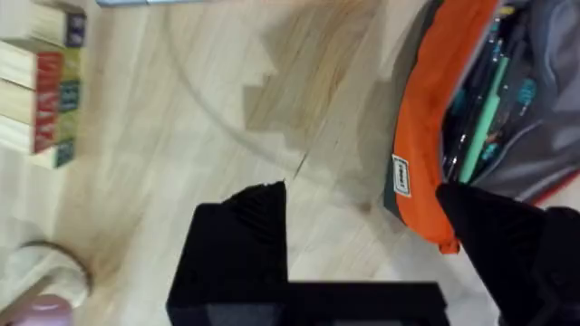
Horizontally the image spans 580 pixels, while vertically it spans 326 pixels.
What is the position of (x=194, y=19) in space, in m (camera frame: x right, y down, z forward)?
(-0.083, -0.131, 0.295)

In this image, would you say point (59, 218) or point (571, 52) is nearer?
point (571, 52)

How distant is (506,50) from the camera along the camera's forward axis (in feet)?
0.867

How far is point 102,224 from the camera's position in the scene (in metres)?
0.383

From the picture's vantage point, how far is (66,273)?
400 millimetres

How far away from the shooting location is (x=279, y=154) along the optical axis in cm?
33.9

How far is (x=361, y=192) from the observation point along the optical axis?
34.9 centimetres

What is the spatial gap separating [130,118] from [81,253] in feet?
0.629

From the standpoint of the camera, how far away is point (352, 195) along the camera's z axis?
1.152 feet

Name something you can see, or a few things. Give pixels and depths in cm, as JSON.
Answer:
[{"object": "bag", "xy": [417, 136], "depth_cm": 25.0}]

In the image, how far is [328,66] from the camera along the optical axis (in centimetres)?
30.4

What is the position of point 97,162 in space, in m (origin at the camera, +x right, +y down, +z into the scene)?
(-0.204, -0.004, 0.354)

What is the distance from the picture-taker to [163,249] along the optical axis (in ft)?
1.283

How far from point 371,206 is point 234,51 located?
21.0 cm

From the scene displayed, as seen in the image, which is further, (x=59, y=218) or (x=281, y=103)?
(x=59, y=218)

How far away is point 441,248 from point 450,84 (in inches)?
5.96

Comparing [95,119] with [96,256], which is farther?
[96,256]

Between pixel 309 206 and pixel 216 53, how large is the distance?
18.1 centimetres
